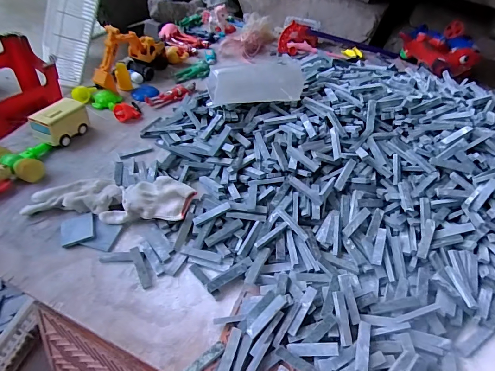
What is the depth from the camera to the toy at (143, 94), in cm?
74.4
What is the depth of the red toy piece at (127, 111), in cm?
68.3
